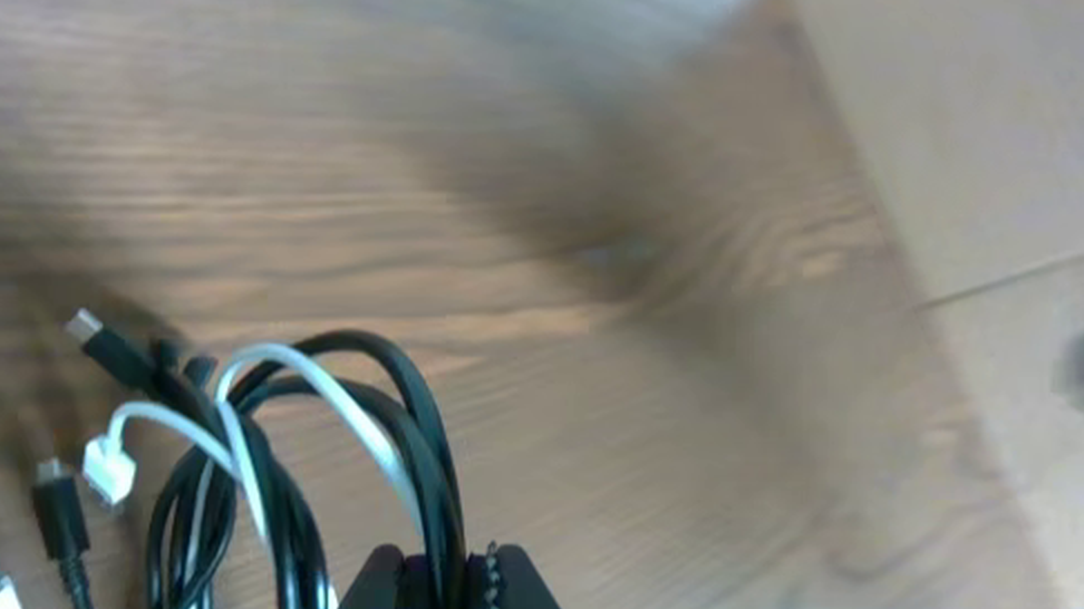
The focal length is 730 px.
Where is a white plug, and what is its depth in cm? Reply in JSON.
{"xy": [112, 467], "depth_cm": 22.5}
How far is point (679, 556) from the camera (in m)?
0.388
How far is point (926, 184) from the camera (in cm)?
74.5
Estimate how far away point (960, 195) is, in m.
0.726
